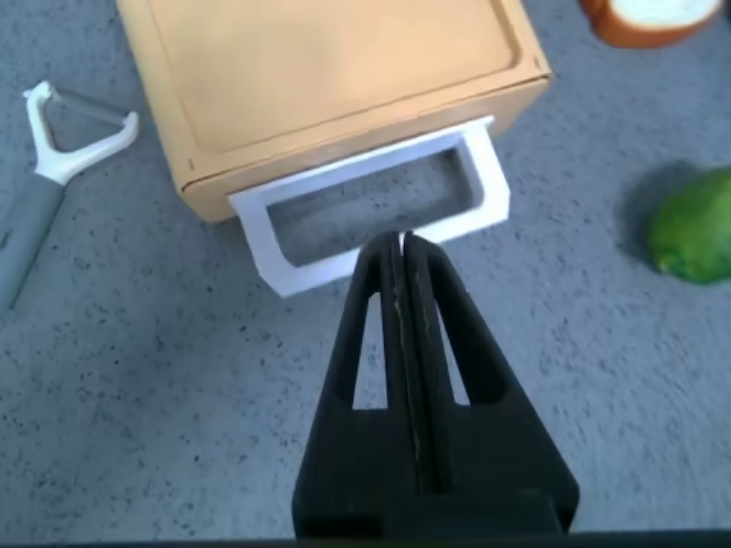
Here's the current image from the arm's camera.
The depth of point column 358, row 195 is 30.8 cm.
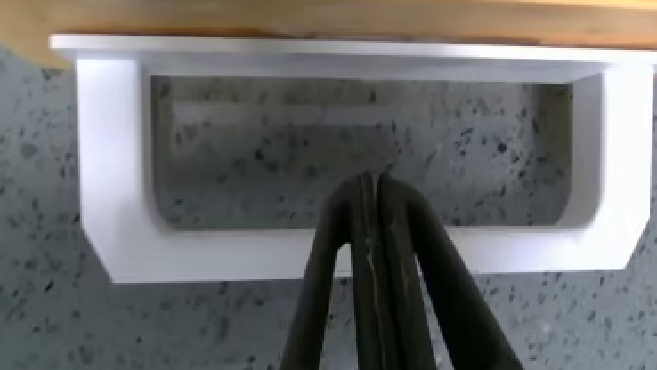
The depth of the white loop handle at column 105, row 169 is 13.4 cm.
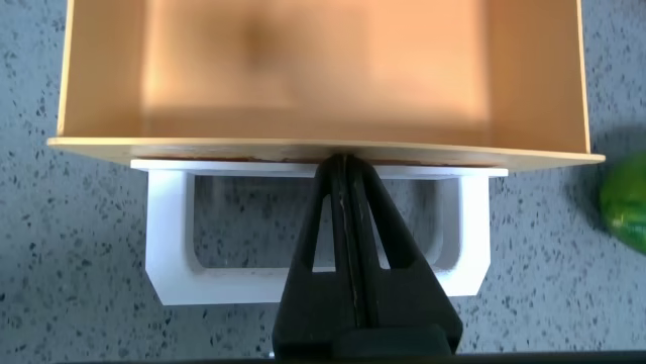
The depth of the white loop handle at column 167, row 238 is 13.4 cm.
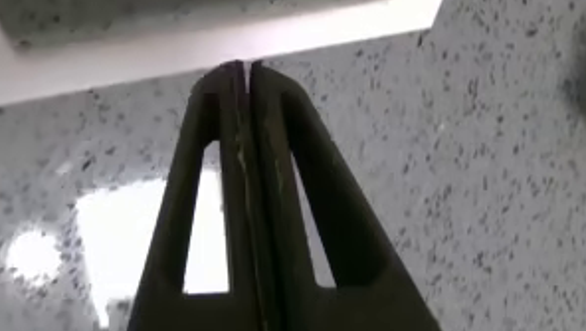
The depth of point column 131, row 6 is 20.1 cm.
